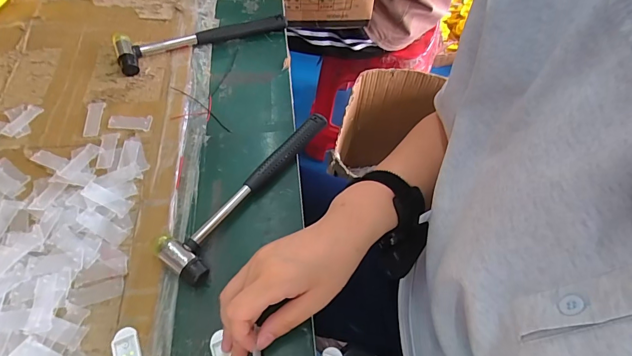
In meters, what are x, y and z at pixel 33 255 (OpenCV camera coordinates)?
(-0.262, 0.072, 0.339)

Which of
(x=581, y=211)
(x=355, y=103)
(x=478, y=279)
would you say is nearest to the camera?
(x=581, y=211)

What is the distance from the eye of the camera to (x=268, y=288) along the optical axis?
0.889ft

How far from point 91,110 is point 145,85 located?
70 millimetres

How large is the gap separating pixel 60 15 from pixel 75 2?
0.113 feet

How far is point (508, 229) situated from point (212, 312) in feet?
0.841

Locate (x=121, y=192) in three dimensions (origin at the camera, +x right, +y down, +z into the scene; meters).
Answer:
(-0.206, 0.016, 0.387)

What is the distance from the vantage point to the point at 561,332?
20.3 centimetres

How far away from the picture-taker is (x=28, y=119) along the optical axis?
17.10 inches

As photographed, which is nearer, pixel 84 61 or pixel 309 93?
pixel 84 61

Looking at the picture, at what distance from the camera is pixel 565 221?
0.206 m

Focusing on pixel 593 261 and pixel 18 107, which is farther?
pixel 18 107

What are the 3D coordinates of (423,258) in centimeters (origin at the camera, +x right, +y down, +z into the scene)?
(11.5, 8.7, 39.3)

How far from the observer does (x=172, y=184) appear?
1.317 ft

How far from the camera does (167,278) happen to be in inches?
13.67

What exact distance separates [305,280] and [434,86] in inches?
28.94

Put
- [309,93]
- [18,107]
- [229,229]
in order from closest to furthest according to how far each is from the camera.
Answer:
[229,229]
[18,107]
[309,93]

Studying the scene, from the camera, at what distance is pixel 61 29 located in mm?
523

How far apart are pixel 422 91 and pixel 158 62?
63.4 centimetres

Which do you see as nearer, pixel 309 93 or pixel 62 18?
pixel 62 18

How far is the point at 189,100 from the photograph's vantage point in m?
0.466

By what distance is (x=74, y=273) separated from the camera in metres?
0.335

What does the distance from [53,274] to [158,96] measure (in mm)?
236
